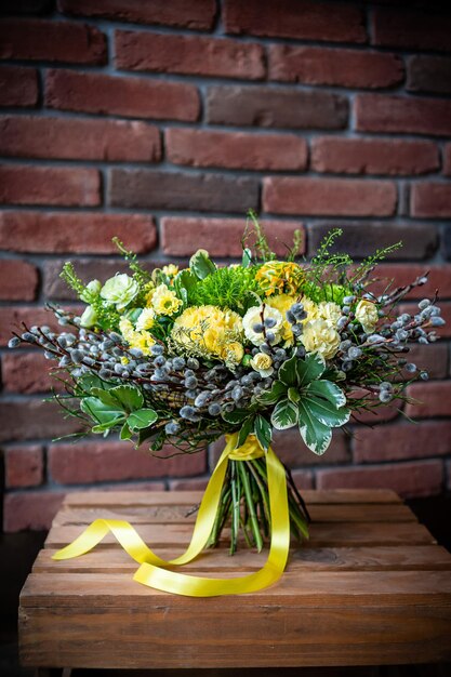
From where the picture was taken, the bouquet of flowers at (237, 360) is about 0.9 meters away.
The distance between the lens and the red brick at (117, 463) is 1.3 meters.
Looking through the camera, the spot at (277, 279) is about 1.0 meters away.
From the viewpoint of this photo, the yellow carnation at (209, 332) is 0.9 meters away.
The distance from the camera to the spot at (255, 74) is 1.3 meters.
